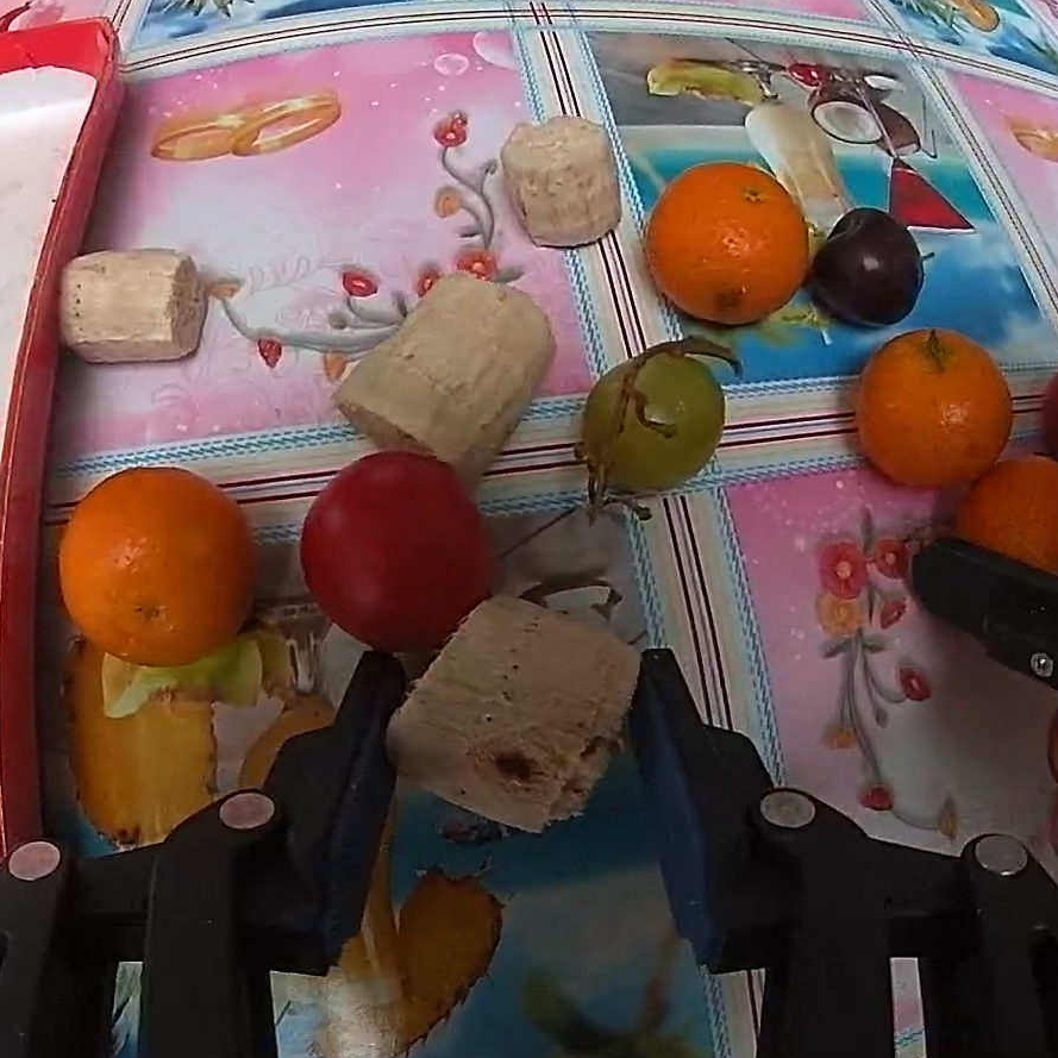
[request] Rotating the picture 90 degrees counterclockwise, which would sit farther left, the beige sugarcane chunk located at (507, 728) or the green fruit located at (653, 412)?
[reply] The green fruit.
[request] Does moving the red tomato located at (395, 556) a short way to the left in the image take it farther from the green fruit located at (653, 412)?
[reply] Yes.
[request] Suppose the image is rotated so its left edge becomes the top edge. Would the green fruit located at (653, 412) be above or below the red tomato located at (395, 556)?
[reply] Below.
